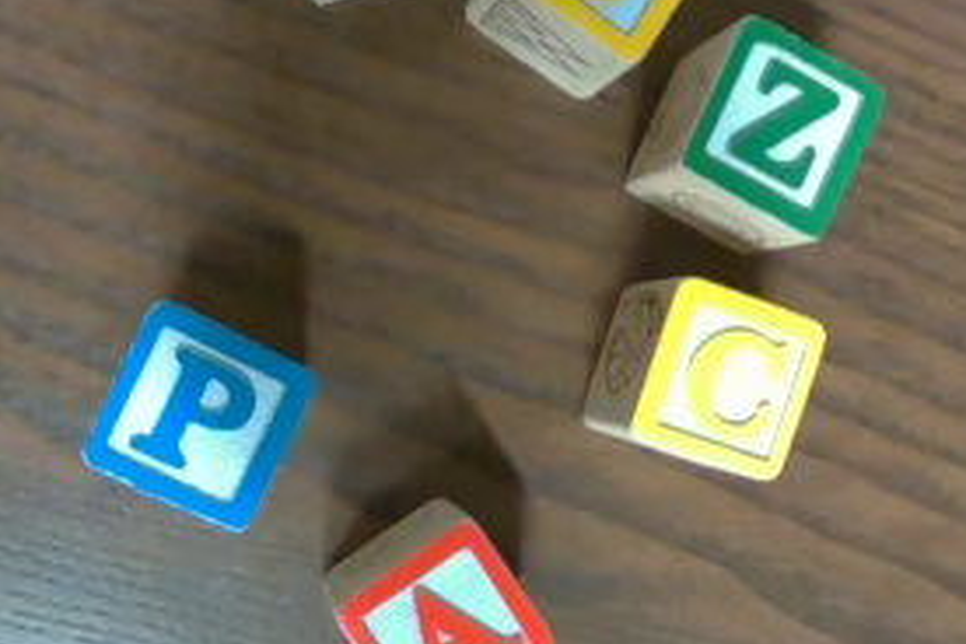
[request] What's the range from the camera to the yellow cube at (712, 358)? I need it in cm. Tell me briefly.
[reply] The depth of the yellow cube at (712, 358) is 20 cm.
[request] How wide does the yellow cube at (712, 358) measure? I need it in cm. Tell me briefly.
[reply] The yellow cube at (712, 358) is approximately 4 cm in width.
